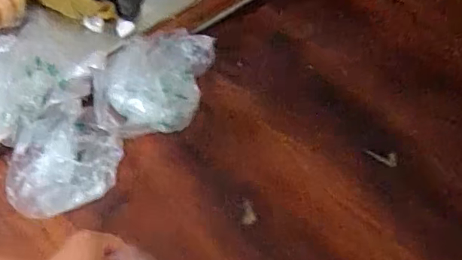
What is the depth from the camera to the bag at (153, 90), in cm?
73.6
